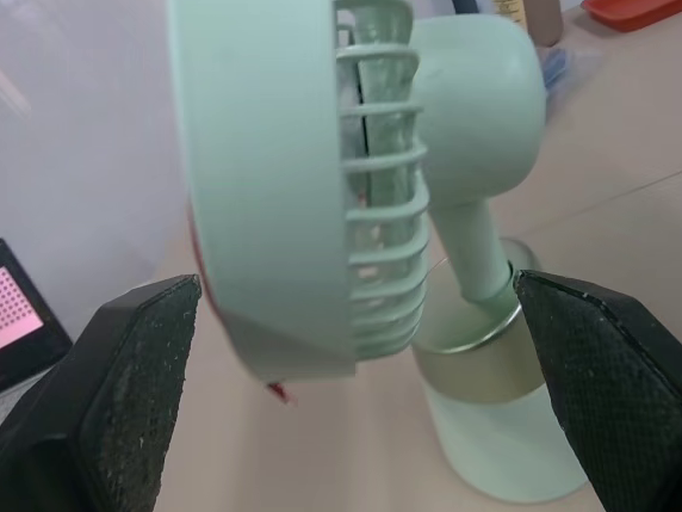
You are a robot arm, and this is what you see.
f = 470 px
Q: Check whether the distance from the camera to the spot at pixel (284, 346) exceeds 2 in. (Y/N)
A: Y.
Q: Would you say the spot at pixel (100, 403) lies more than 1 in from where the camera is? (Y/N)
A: Y.
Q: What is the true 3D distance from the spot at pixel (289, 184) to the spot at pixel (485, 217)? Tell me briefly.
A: 3.7 in
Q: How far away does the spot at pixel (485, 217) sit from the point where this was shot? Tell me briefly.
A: 5.9 in from the camera.
